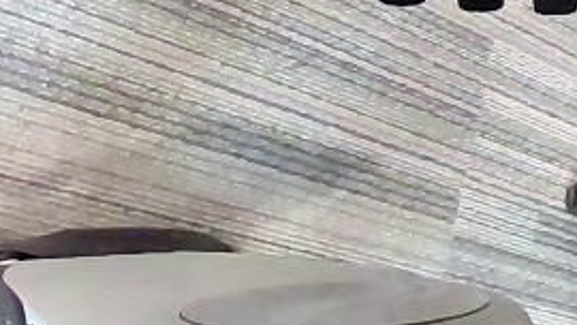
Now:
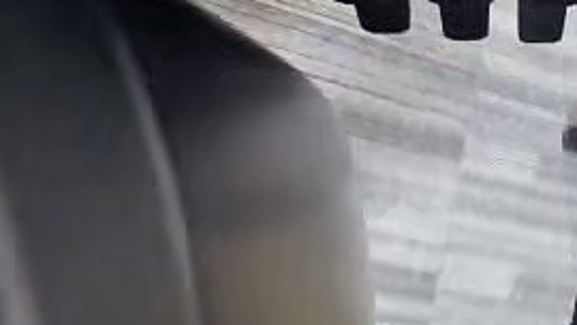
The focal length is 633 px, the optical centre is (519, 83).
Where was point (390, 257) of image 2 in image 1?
out of view
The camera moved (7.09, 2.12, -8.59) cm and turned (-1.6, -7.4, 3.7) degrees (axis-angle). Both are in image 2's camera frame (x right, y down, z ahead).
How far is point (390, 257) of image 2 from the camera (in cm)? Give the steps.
Match in image 1: out of view, so can't triangulate
Depth by eye ≈ 53.1 cm
